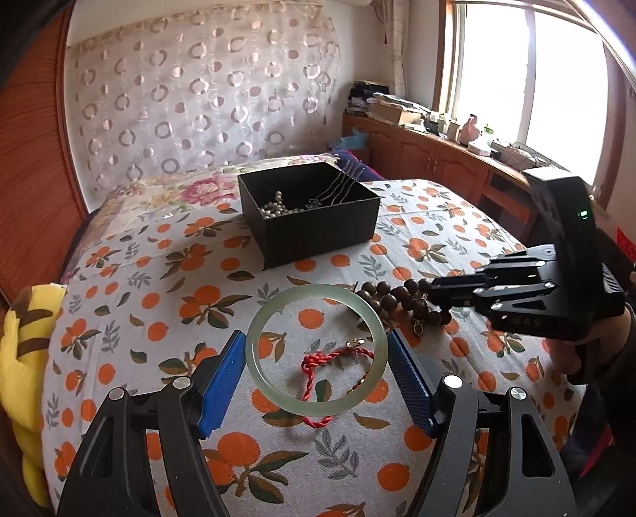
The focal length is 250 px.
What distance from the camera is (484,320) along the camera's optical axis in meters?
0.200

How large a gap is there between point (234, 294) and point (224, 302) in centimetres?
1.3

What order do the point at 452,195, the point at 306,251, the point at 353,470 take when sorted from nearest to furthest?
the point at 353,470 → the point at 306,251 → the point at 452,195

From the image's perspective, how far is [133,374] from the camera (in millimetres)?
142

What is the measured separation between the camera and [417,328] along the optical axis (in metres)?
0.193

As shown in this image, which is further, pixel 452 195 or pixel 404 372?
pixel 452 195

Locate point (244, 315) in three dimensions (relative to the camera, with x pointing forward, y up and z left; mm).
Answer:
(197, -38, 61)

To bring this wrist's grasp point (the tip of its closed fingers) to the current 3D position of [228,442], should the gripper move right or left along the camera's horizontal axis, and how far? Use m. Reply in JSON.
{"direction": "left", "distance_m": 0.056}

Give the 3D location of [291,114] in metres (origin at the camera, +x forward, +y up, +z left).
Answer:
(1.797, 1.344, 0.224)

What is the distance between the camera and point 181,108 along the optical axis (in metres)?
1.374

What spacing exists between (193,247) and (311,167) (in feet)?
0.618

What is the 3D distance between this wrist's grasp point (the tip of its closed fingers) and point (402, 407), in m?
0.086

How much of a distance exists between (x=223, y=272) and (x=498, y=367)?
27.9 cm

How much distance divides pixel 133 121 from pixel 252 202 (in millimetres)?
2012

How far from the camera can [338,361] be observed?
0.171 meters

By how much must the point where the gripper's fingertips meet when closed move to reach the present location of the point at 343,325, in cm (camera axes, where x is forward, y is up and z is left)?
(6.5, -1.0, -2.1)

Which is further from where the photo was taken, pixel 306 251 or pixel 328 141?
pixel 328 141

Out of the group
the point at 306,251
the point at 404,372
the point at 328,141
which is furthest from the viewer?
the point at 328,141

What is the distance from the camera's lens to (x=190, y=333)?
0.589 ft

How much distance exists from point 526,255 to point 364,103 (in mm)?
2178

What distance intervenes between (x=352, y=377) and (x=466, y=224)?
1.044ft

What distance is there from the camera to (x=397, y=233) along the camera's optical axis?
0.302 m

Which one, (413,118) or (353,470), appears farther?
(413,118)

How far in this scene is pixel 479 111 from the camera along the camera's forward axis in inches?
49.28

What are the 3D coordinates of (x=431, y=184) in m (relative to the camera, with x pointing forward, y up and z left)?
(0.453, 0.181, -0.239)

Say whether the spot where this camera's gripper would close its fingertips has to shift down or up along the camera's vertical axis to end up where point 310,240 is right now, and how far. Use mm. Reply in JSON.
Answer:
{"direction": "up", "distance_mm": 64}

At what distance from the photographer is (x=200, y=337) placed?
0.583 ft
